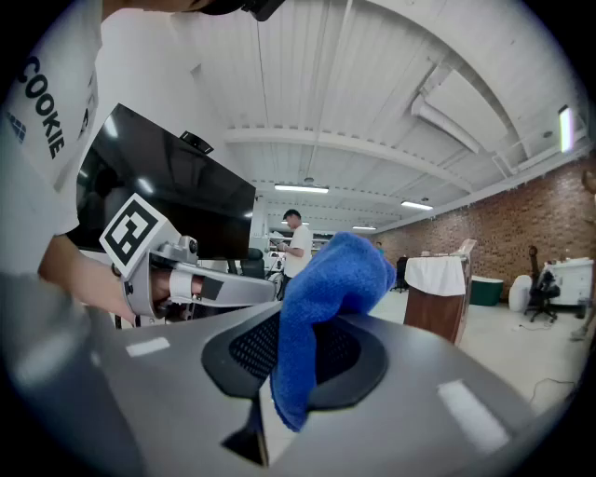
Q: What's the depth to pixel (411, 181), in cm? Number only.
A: 278.2
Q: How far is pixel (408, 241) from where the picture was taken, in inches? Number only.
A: 174.7
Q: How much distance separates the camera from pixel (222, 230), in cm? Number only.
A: 101.0
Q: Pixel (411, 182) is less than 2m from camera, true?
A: No.
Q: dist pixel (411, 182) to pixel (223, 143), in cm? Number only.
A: 408.2
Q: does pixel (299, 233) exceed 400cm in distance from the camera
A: No.
